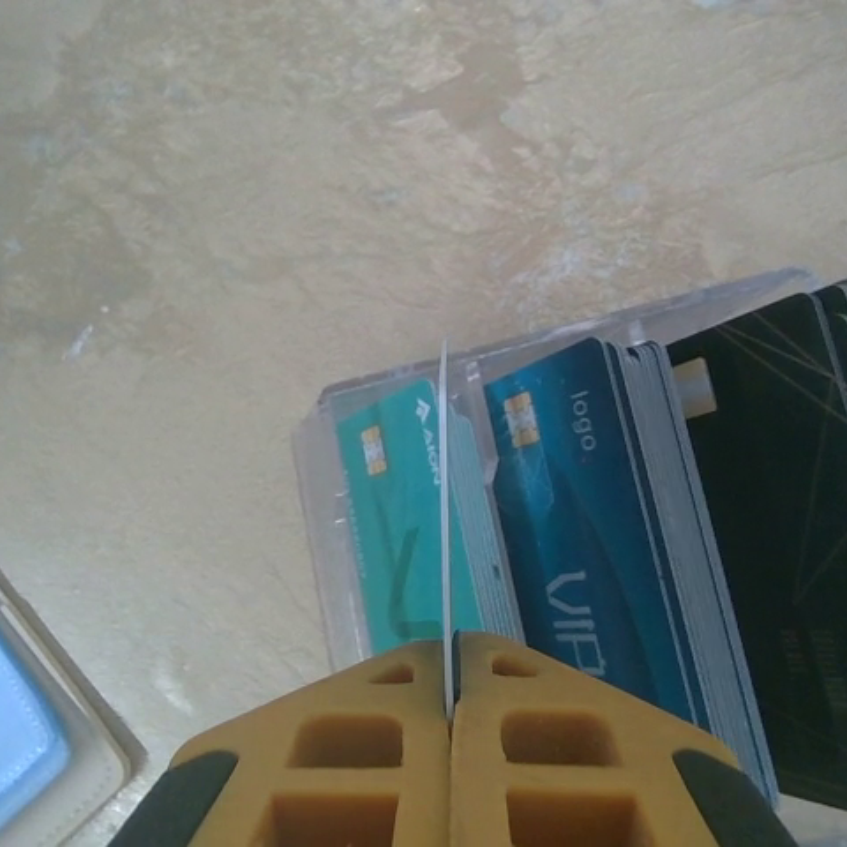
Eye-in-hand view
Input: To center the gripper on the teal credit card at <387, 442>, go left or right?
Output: left
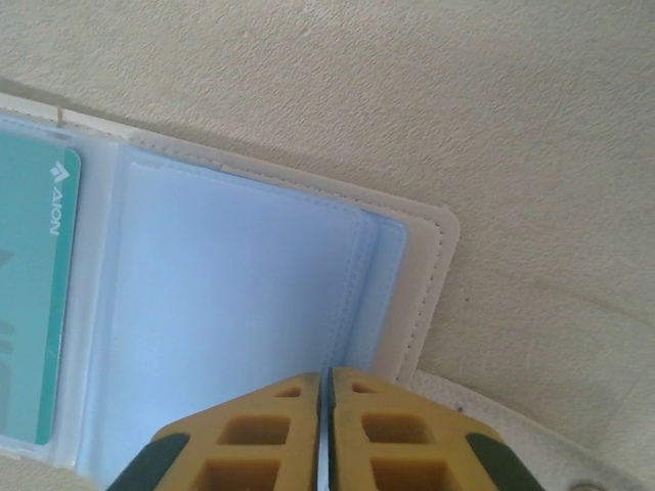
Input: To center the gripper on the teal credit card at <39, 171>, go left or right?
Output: left
